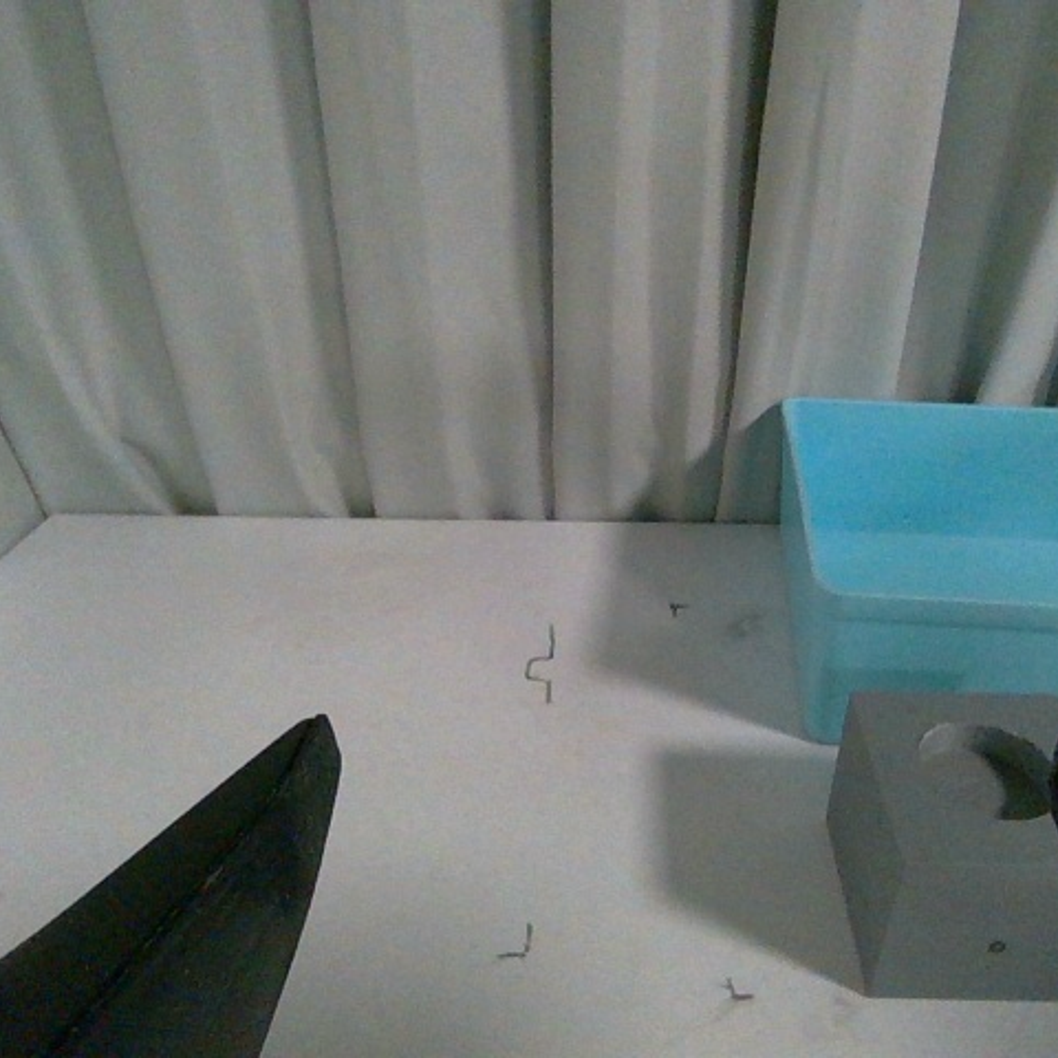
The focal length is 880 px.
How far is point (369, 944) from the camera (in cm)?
36.5
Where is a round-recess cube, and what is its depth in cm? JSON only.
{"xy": [959, 847], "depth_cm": 30.6}
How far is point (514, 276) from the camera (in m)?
0.557
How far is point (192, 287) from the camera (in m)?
0.550
